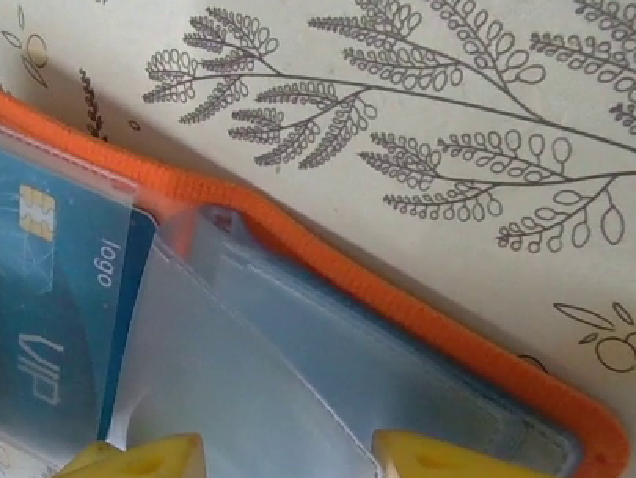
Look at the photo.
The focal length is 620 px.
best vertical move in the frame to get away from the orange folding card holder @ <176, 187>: down
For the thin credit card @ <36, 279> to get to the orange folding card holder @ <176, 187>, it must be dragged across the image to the right.
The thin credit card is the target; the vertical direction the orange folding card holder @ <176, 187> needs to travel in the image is down.
